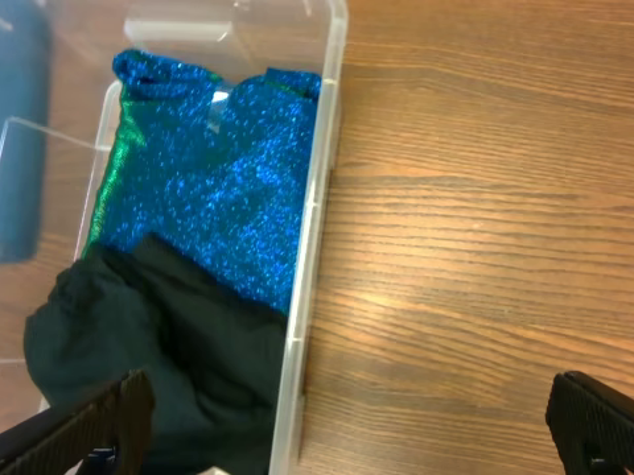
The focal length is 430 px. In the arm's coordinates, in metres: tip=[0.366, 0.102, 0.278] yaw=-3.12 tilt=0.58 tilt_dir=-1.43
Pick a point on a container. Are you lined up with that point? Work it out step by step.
Container: at (8, 231)
Going straight down, the gripper lands at: (377, 323)
Offset right in the image ≈ -0.342 m
Offset up in the image ≈ 0.081 m
Image right, in the arm's axes = (cos(yaw), sin(yaw)) = (cos(-3.12), sin(-3.12)) = (-1.000, -0.022)
Image up, in the arm's axes = (-sin(yaw), cos(yaw)) = (0.022, -1.000)
Move = offset right * image right + offset up * image up = -0.342 * (-1.000, -0.022) + 0.081 * (0.022, -1.000) = (0.344, -0.073) m
Goal = tip + move = (0.366, 0.102) + (0.344, -0.073) = (0.710, 0.029) m
Length of the move = sqrt(0.344^2 + (-0.073)^2) = 0.352 m
Lined up (within 0.02 m)? 0.352 >= 0.02, so no
